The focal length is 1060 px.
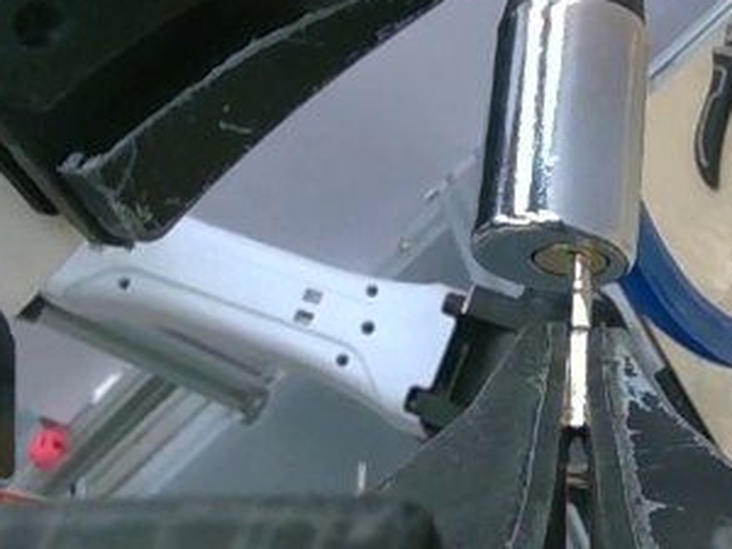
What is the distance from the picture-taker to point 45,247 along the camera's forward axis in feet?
0.71

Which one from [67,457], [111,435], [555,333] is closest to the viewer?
[555,333]

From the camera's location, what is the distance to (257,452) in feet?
2.72

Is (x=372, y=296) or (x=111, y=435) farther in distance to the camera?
(x=111, y=435)

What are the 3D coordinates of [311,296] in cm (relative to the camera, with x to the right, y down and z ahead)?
(-2.3, 0.9, 50.6)

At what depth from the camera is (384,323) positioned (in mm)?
494

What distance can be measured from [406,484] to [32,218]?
14.1cm

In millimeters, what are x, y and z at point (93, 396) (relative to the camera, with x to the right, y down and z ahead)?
(-261, 118, 1151)

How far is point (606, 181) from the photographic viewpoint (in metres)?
0.15

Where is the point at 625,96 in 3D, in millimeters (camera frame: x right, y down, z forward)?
(39, -27, 154)

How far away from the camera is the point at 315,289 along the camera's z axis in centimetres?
50.7

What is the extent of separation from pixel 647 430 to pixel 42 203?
0.14 meters

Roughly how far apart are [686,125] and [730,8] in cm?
11.0

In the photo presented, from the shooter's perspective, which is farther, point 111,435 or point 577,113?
point 111,435

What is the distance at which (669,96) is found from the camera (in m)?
0.68

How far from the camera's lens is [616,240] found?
146 mm

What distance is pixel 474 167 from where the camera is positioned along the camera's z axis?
2.593 ft

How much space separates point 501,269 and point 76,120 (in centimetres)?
8.4

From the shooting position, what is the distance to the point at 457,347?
48.5cm

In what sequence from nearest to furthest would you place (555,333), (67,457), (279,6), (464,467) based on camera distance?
(464,467) → (555,333) → (279,6) → (67,457)

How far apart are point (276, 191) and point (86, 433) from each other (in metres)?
0.42

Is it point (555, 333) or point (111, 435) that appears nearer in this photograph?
point (555, 333)

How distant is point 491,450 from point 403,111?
0.68 meters
